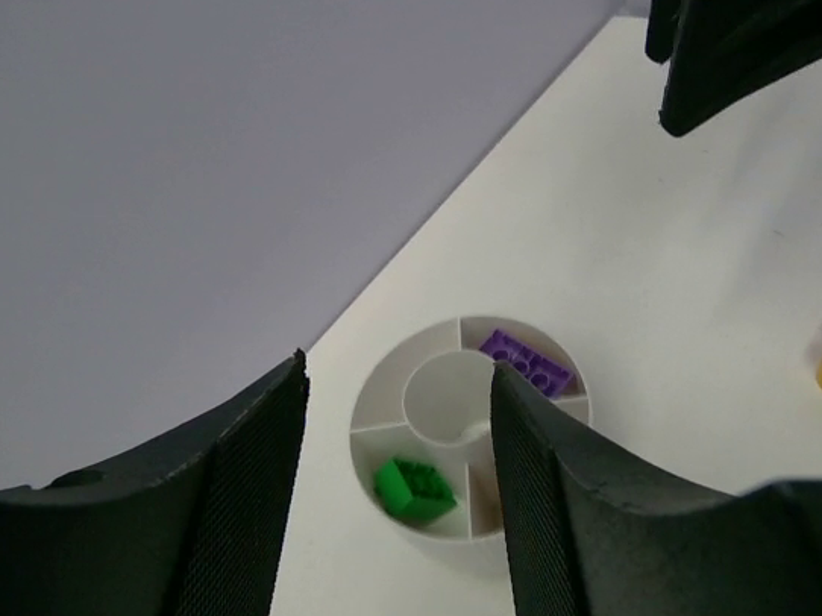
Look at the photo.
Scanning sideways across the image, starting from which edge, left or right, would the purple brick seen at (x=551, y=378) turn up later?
left
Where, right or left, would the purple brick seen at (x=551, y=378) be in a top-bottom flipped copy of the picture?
right
